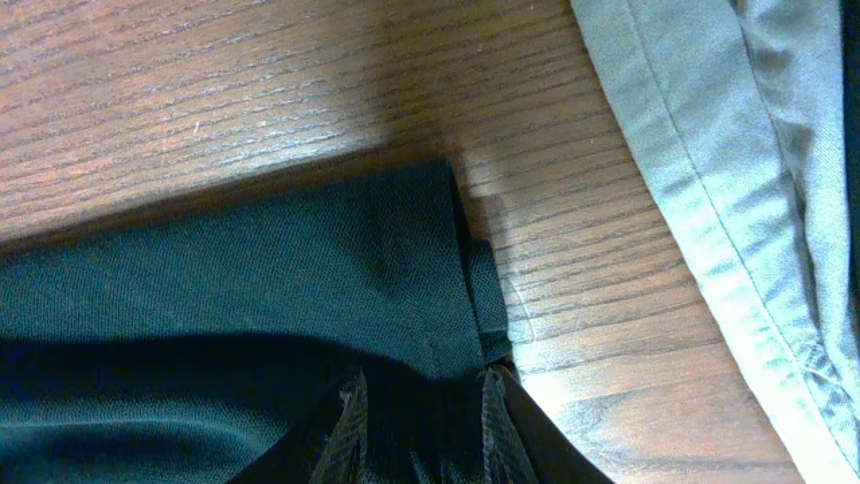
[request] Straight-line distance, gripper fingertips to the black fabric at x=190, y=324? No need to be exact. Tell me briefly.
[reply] Looks like 8 centimeters.
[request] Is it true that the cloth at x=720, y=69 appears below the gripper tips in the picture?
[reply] No.
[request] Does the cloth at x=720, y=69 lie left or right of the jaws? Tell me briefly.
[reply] Going by the photo, right.
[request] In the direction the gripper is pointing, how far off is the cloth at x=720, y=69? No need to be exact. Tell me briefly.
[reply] Something like 5 centimeters.
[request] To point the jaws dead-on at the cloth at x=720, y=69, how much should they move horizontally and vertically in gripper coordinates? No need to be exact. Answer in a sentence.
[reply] The gripper should go 7 centimeters right and 7 centimeters up.
